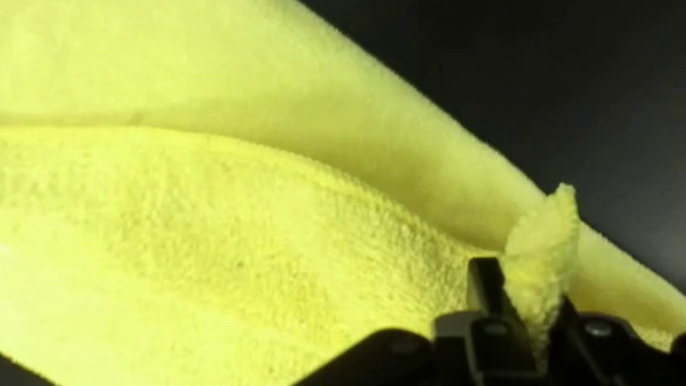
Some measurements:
(1) Is the distance from the camera to the spot at x=640, y=344 greater than the distance to the spot at x=538, y=35? (yes/no)
Solution: No.
(2) Of the two, the spot at x=647, y=363 and the spot at x=139, y=229, which is closest to the camera?
Solution: The spot at x=647, y=363.
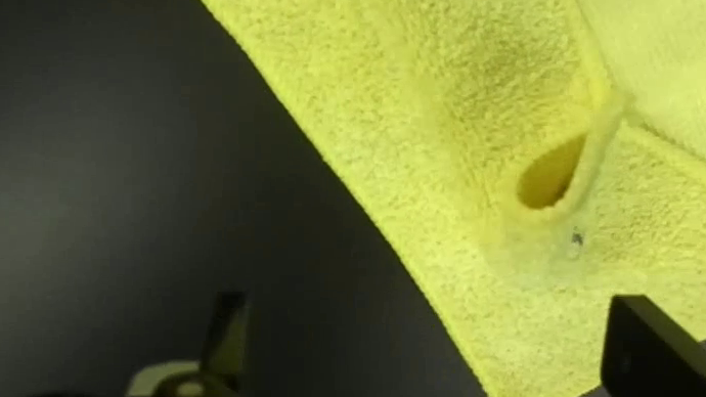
(3) Is the distance from the camera to the spot at x=568, y=336 greater than the distance to the spot at x=661, y=326? (yes/no)
Solution: Yes.
(4) Of the two, the spot at x=347, y=64 and the spot at x=406, y=309, which is closest to the camera?
Solution: The spot at x=347, y=64.
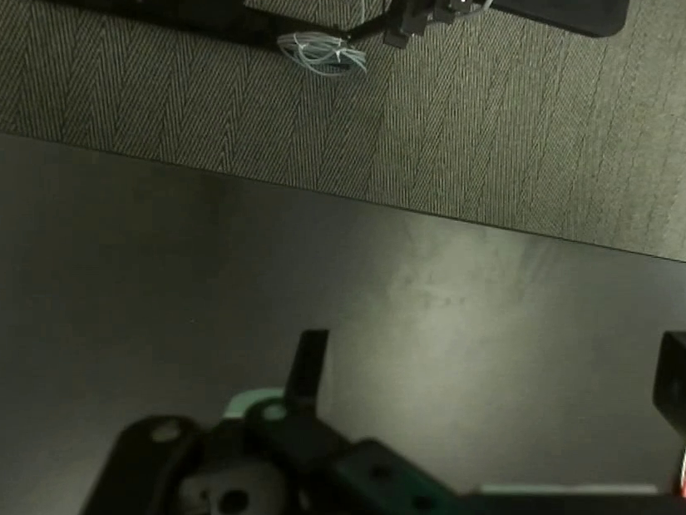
(5) Is the distance from the camera to the spot at x=334, y=117 greater than the distance to the spot at x=12, y=298? (yes/no)
Solution: Yes.
(6) Of the two, the spot at x=561, y=127 and the spot at x=145, y=343, which is closest to the camera?
Solution: The spot at x=145, y=343.
